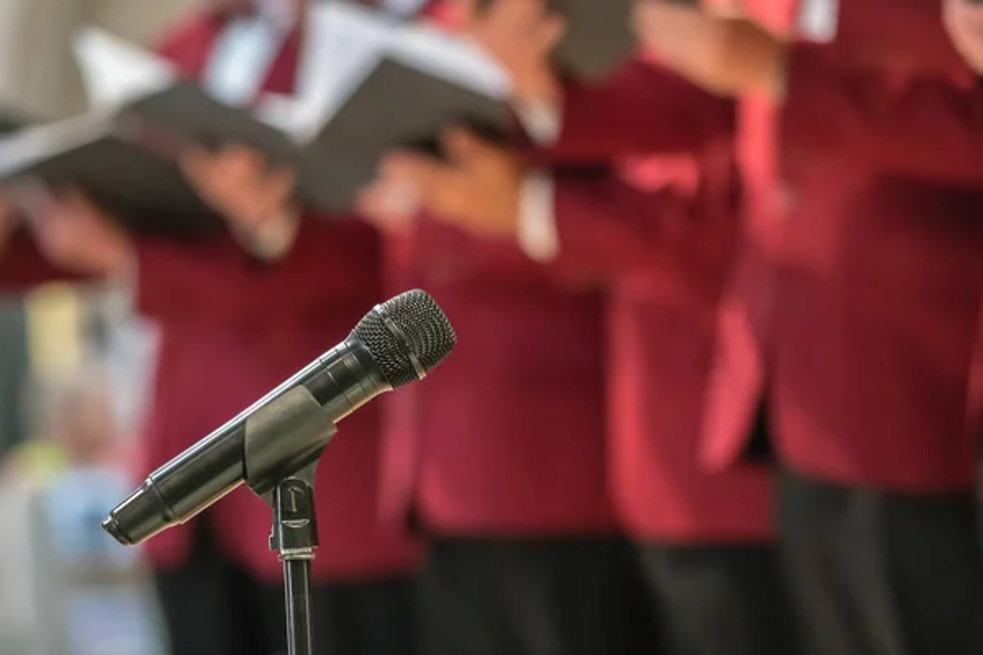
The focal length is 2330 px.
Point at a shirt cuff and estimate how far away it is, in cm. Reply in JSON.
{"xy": [538, 218], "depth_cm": 229.1}
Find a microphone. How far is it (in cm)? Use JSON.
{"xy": [325, 382], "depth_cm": 157.6}
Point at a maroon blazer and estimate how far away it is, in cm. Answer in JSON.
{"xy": [271, 354], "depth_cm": 276.3}
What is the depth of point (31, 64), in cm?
351.6
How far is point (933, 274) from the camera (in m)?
1.94
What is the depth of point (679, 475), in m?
2.27
